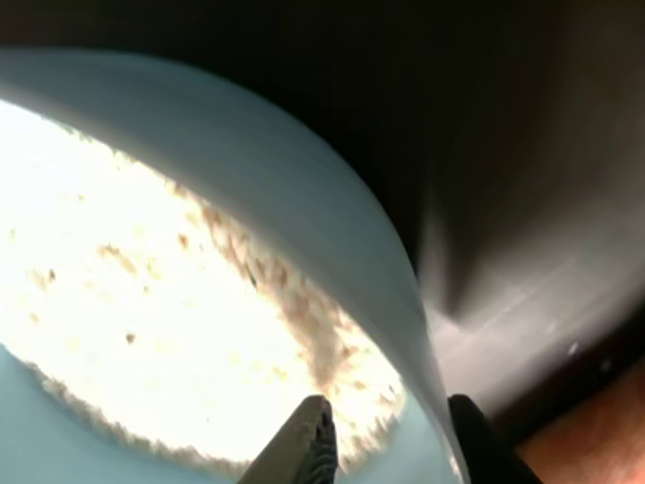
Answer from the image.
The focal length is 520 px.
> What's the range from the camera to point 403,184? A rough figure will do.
About 9 centimetres
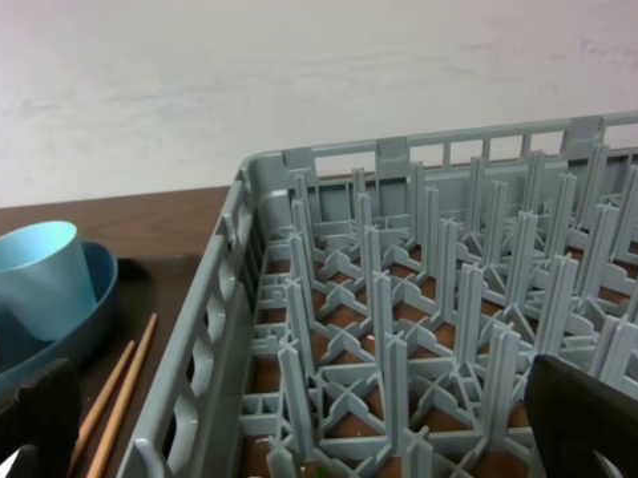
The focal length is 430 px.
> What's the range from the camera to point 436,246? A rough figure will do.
About 41 centimetres
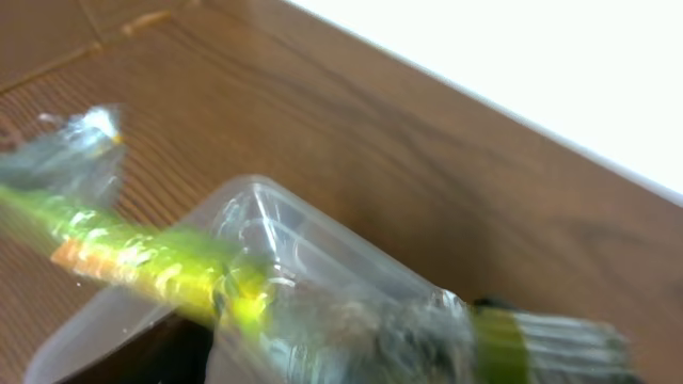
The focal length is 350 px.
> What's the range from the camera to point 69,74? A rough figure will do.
About 36 centimetres
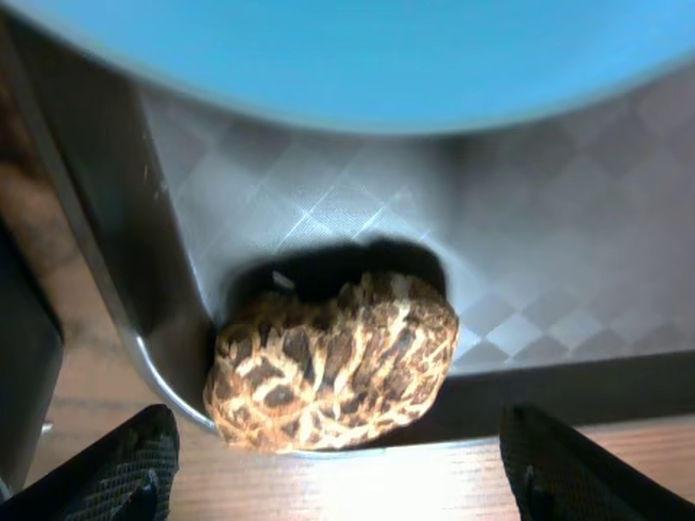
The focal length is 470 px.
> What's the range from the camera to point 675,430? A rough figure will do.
About 17 centimetres
